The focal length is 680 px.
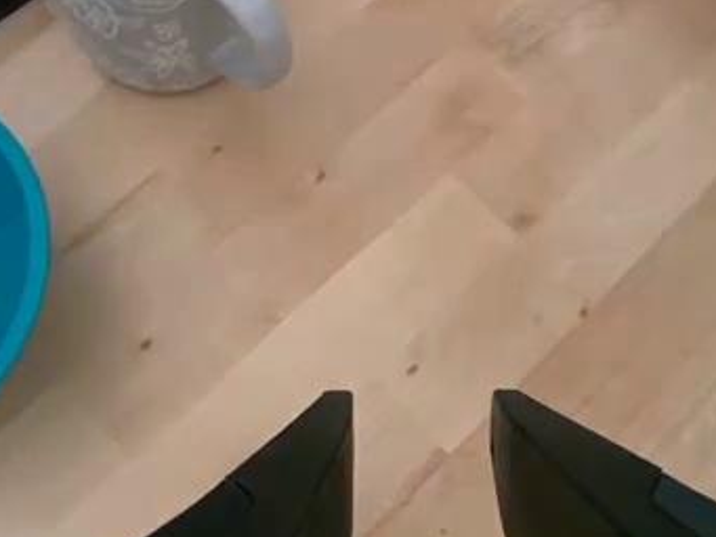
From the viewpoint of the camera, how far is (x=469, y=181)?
33.3 centimetres

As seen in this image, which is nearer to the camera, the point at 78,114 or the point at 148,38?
the point at 148,38

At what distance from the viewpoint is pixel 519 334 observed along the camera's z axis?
311mm

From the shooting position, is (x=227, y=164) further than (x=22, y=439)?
Yes

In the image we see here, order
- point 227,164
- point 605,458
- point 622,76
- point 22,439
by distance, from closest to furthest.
1. point 605,458
2. point 22,439
3. point 227,164
4. point 622,76

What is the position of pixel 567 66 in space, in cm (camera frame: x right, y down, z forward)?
(10.8, -10.4, 35.6)

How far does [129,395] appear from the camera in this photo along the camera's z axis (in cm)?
29.3

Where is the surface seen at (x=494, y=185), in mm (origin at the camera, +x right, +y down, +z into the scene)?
(66, -40, 333)

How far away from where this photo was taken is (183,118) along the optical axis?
333 millimetres

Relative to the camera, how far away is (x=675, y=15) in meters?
0.37

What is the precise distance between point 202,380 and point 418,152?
0.15m

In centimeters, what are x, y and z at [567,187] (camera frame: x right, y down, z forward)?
(10.3, -3.9, 33.5)

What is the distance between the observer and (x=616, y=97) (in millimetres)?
353

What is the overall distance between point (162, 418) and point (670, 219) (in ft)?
0.84

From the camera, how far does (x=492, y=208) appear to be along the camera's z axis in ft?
1.08

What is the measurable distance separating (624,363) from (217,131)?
8.71 inches

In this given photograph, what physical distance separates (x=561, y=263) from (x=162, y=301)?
0.19 metres

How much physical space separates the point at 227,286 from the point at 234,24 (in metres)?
0.11

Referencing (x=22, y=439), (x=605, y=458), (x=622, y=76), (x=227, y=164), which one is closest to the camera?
(x=605, y=458)

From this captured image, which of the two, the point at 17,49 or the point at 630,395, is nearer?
the point at 630,395

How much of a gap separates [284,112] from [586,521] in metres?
0.29

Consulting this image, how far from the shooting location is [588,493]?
71 millimetres

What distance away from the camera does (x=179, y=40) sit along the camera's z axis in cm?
29.2
